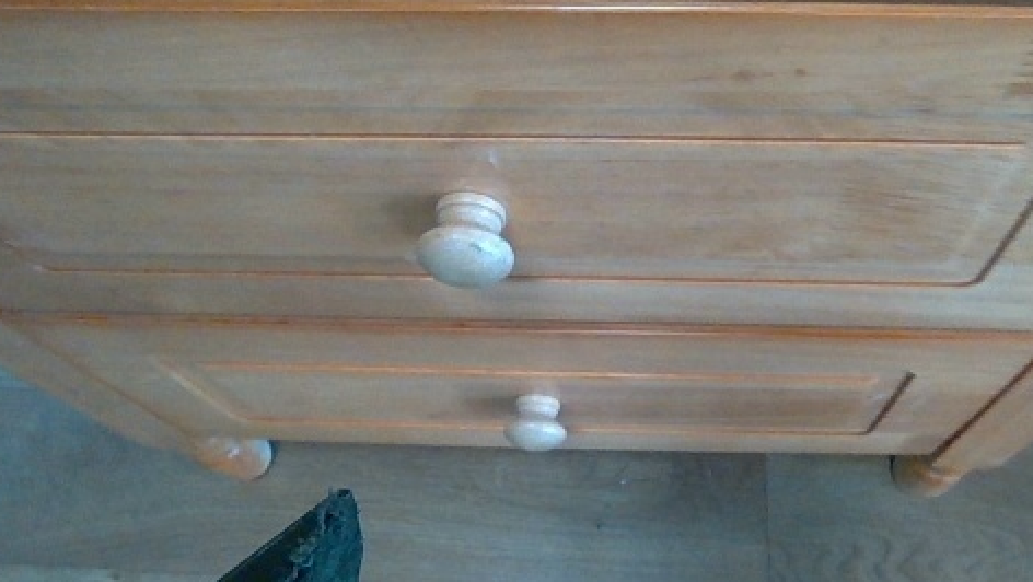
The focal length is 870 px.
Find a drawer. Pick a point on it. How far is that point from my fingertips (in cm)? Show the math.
Where the fingertips would meet: at (703, 515), depth ~ 10.0 cm
Drawer: at (699, 390), depth ~ 35.0 cm
Forward = object depth - fingertip depth = 35.0 - 10.0 = 25.0 cm
Right of the fingertips ~ 1.8 cm
Down from the fingertips ~ 0.6 cm
Distance = sqrt(forward**2 + right**2 + down**2) = sqrt(25.0**2 + 1.8**2 + 0.6**2) = 25.1 cm
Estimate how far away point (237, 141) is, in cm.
20.7
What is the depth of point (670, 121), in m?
0.197
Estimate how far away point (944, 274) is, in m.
0.258
